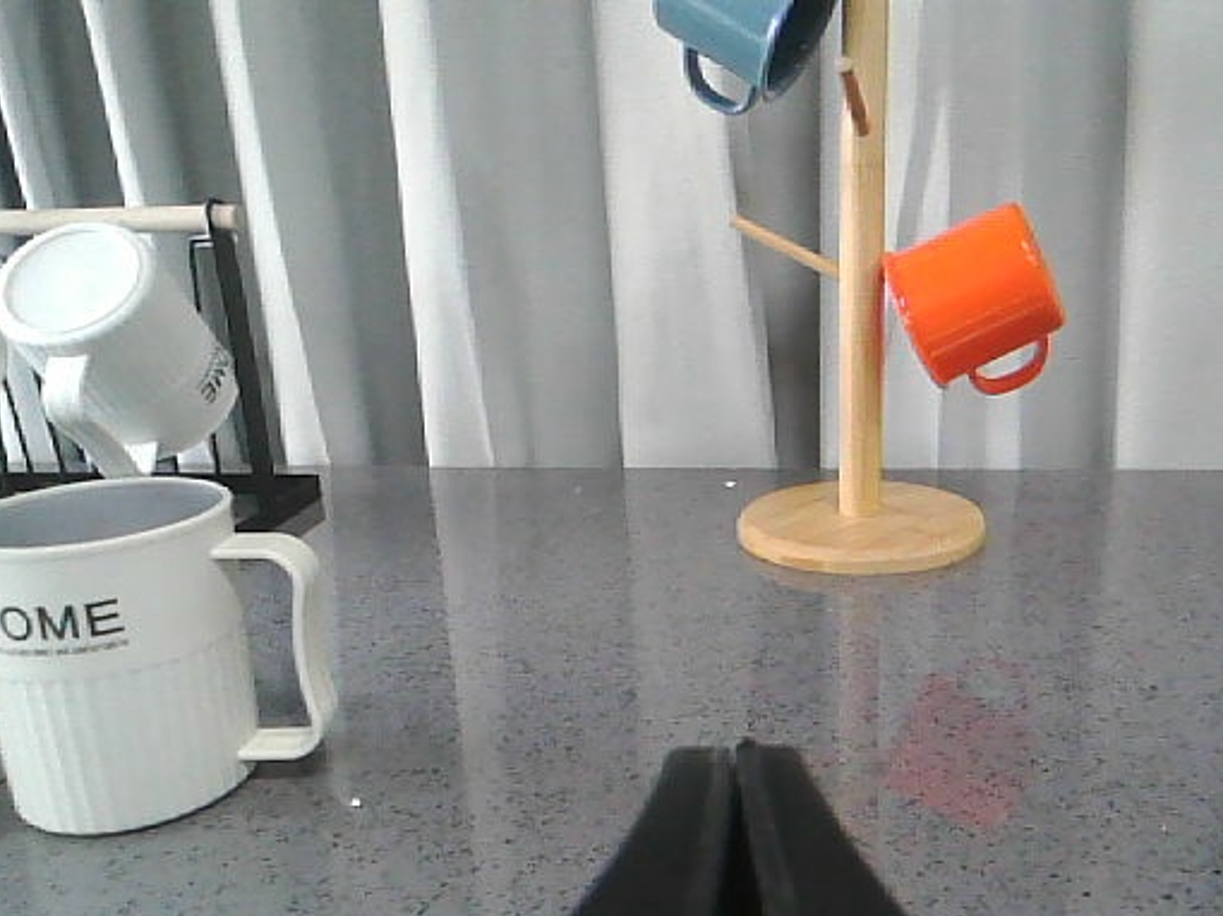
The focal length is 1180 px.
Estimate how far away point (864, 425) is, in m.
0.605
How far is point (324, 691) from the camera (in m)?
0.394
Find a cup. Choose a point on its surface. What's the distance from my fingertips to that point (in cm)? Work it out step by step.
Where the fingertips would meet: pixel (758, 872), depth ~ 11.7 cm
Cup: pixel (104, 610), depth ~ 34.5 cm
Forward = object depth - fingertip depth = 34.5 - 11.7 = 22.8 cm
Right of the fingertips ~ -18.4 cm
Down from the fingertips ~ -1.4 cm
Straight-line distance = sqrt(forward**2 + right**2 + down**2) = sqrt(22.8**2 + (-18.4)**2 + (-1.4)**2) = 29.3 cm
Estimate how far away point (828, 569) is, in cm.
57.3
